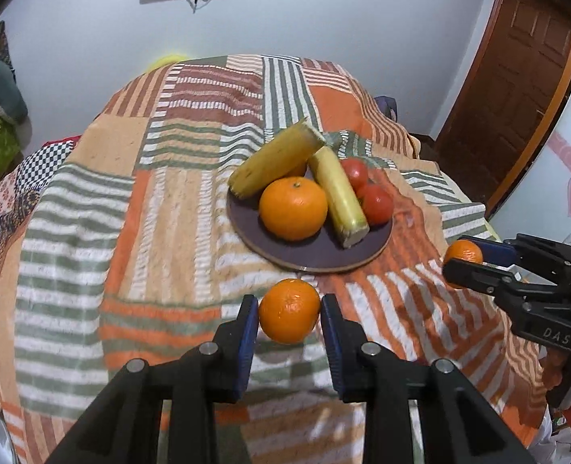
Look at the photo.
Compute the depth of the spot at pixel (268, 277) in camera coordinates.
214 millimeters
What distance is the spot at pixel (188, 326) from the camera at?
184 millimeters
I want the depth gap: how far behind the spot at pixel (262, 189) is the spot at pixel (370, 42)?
854 millimeters
